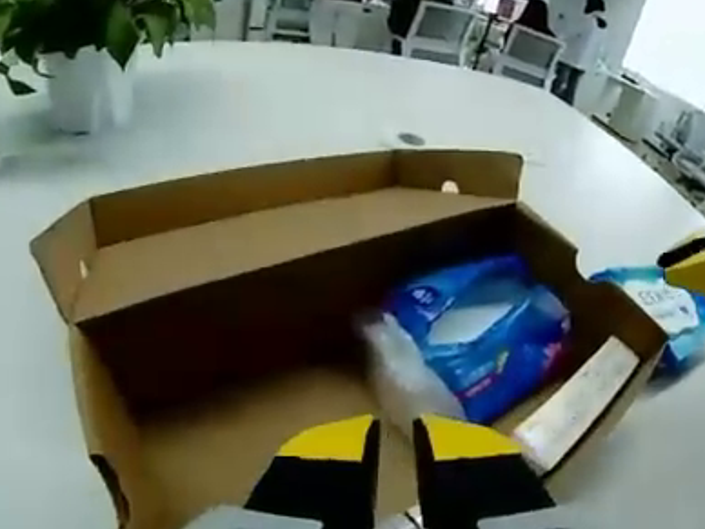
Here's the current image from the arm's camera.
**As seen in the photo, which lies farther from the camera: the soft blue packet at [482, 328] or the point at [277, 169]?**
Of the two, the soft blue packet at [482, 328] and the point at [277, 169], the farther is the point at [277, 169].

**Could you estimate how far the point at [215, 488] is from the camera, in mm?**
Seen from the camera, the point at [215, 488] lies at a depth of 172 mm.

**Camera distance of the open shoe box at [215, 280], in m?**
The open shoe box at [215, 280] has a depth from the camera of 0.169 m.

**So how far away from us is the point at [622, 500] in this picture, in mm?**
The range from the camera to the point at [622, 500] is 177 mm.

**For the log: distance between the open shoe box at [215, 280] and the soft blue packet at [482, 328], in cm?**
The distance from the open shoe box at [215, 280] to the soft blue packet at [482, 328] is 14.1 cm.

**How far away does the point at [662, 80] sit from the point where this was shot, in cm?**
In camera coordinates, the point at [662, 80] has a depth of 338.4 cm.

